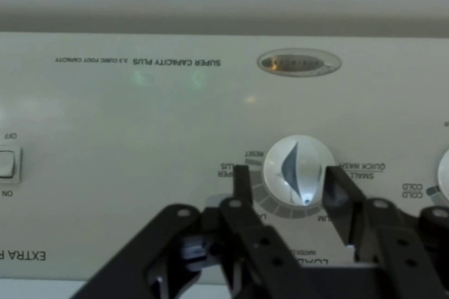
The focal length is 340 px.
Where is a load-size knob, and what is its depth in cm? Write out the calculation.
Position in the image: (299, 171)
Edge pixels: (283, 203), (309, 136)
Apparent size = √((309 - 283)² + (203 - 136)²) = 72 px
True size ≈ 3.9 cm
Depth = focal length · true size / apparent size = 340 · 3.9 / 72 = 18.4 cm
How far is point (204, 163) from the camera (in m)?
0.194
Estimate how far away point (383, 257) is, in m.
0.090
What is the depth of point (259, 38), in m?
0.206
